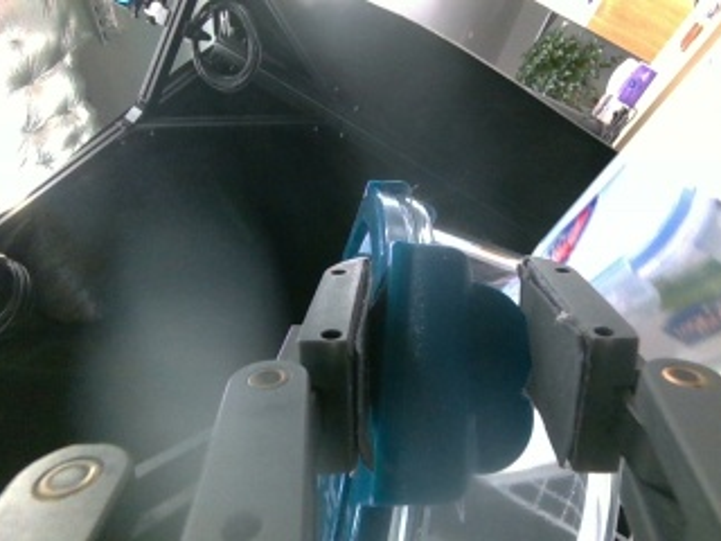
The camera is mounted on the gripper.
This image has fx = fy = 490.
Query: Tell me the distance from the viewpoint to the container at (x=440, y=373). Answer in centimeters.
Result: Around 9.3 cm.
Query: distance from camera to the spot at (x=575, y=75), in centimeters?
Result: Around 417.0 cm.
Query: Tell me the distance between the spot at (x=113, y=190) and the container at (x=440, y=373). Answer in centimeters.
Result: Around 156.5 cm.
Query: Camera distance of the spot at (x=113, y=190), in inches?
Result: Around 57.6 in.
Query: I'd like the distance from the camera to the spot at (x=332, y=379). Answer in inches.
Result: Around 3.1 in.
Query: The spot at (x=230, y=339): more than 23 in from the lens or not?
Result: Yes.
